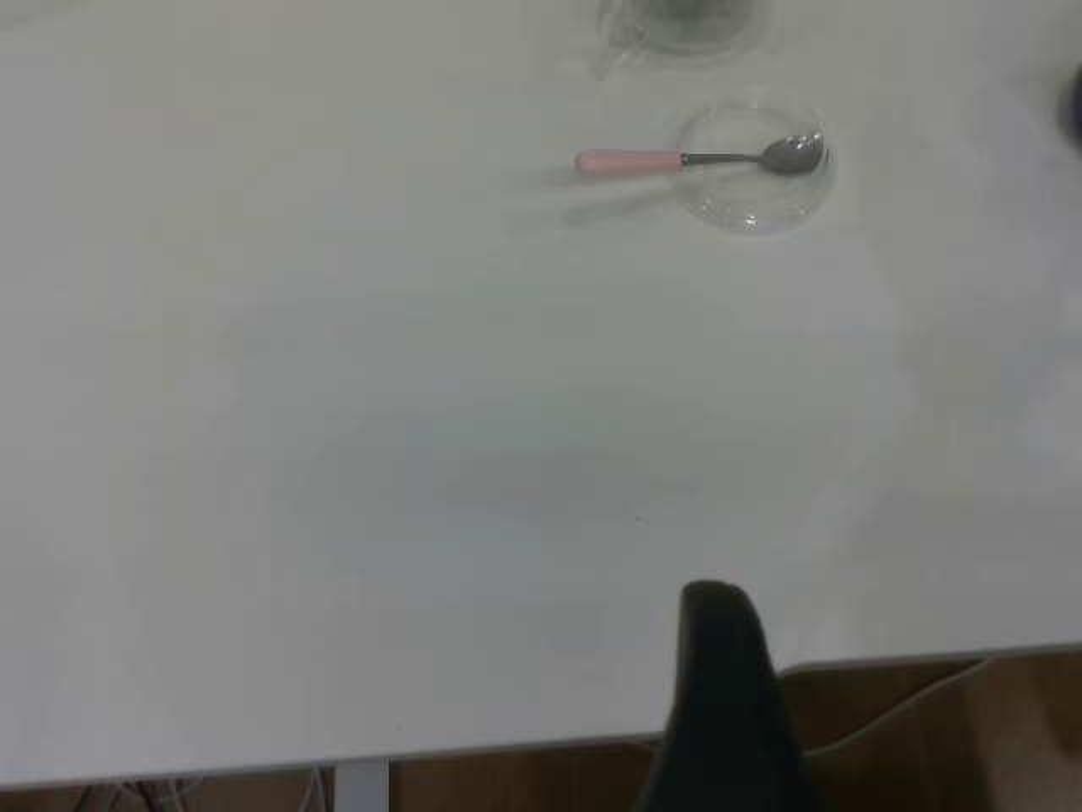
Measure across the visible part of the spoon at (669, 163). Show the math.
Actual size ≈ 13.9 cm
Edges: (577, 170), (823, 152)
Apparent size = √((823 - 577)² + (170 - 152)²) = 247 px
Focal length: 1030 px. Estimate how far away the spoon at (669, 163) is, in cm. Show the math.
Distance from the camera = focal length · actual size / apparent size = 1030 · 13.9 / 247 = 58.0 cm
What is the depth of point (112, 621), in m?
0.475
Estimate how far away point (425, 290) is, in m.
0.548
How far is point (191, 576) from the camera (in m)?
0.483
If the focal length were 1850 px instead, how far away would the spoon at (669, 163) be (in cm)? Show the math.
Distance from the camera = focal length · actual size / apparent size = 1850 · 13.9 / 247 = 104.1 cm
